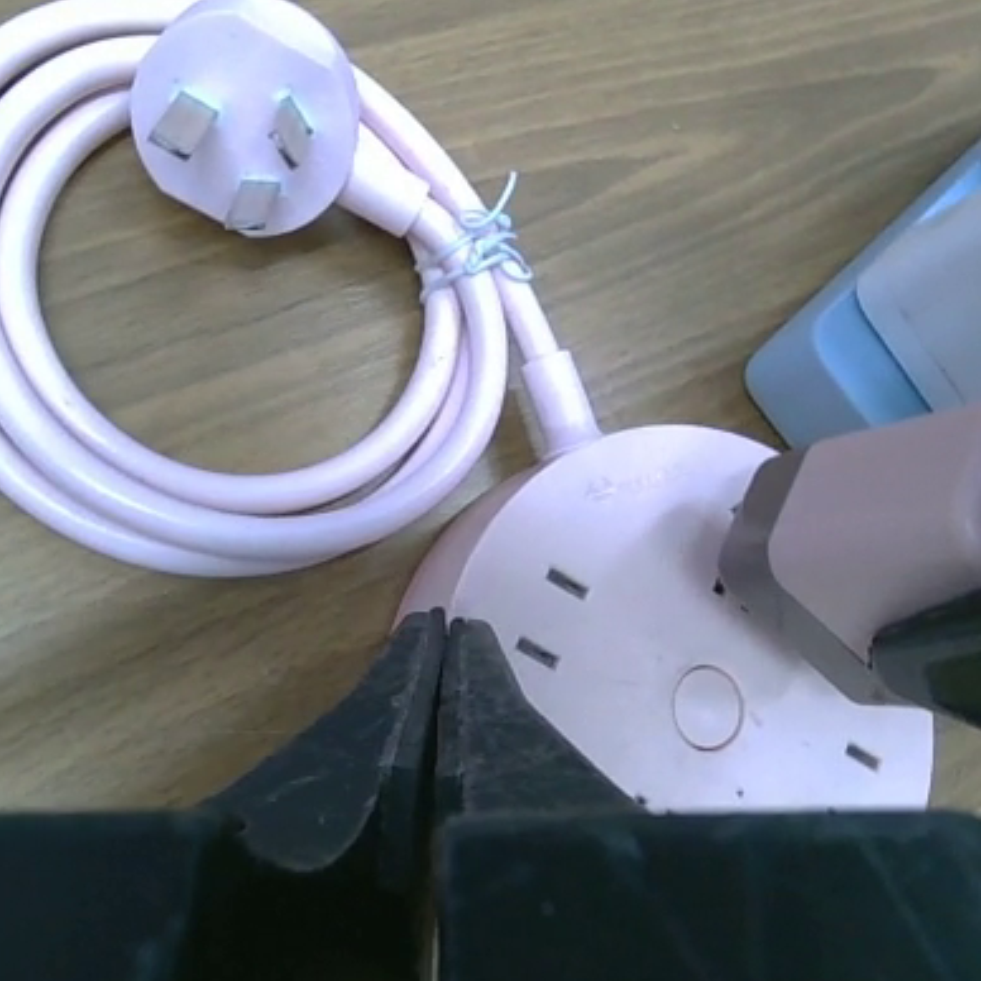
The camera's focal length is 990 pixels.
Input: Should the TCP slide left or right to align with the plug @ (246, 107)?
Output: Left.
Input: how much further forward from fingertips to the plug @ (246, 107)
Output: 2.6 inches.
